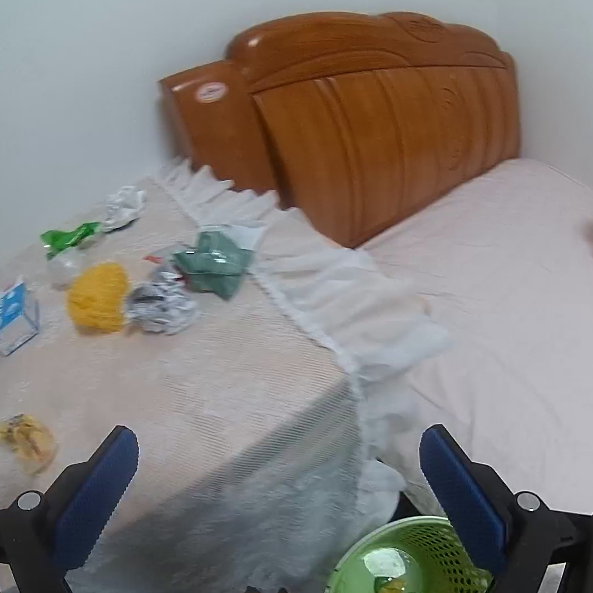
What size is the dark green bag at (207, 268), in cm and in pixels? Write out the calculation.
True size ≈ 6.6 cm
Opposite edges: (193, 290), (229, 236)
Size in pixels = sqrt((229 - 193)^2 + (290 - 236)^2) = 65 px
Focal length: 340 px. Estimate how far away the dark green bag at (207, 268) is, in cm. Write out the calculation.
Depth = focal length * true size / size in pixels = 340 * 6.6 / 65 = 34.5 cm
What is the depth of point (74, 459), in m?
0.25
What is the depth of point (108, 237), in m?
0.48
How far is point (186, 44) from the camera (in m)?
0.47
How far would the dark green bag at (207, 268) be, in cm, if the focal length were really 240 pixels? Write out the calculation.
Depth = focal length * true size / size in pixels = 240 * 6.6 / 65 = 24.4 cm
